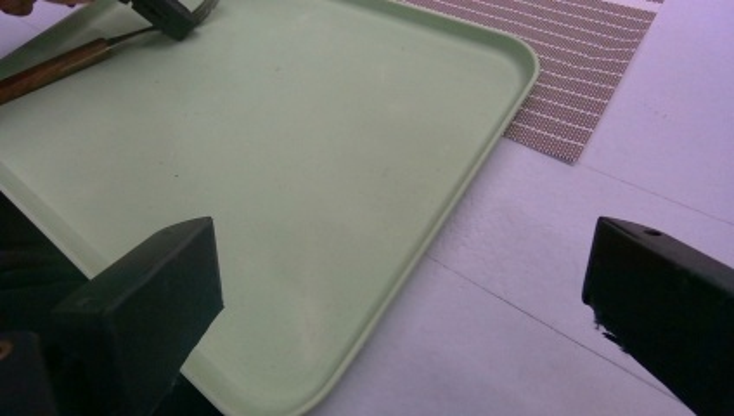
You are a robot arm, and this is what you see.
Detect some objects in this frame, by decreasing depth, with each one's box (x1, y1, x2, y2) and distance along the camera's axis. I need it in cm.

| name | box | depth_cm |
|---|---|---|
| brown woven placemat | [403, 0, 663, 163] | 25.0 |
| light green tray | [0, 0, 538, 414] | 23.4 |

